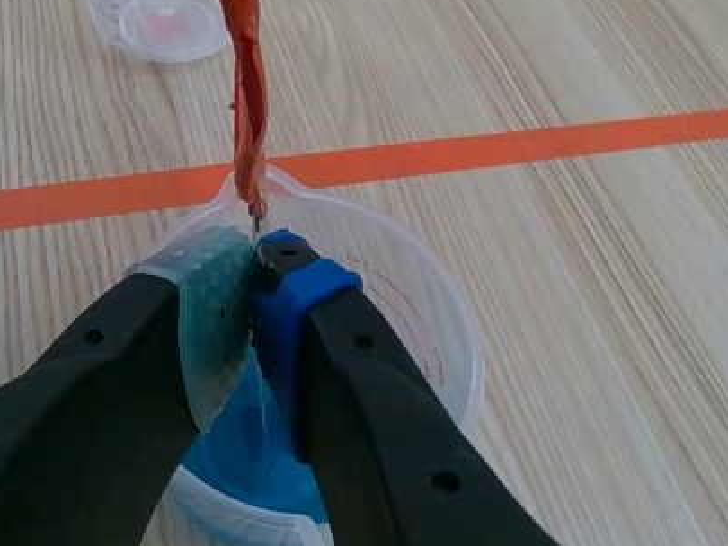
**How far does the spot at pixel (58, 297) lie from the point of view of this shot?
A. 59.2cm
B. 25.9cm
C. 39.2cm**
B

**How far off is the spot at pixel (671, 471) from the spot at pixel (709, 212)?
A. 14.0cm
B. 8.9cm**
A

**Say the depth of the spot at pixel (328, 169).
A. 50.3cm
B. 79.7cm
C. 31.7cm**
C

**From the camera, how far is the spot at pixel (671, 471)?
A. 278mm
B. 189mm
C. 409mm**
A

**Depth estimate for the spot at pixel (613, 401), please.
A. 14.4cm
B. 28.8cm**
B

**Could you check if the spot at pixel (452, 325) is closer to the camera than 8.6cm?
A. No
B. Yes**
A

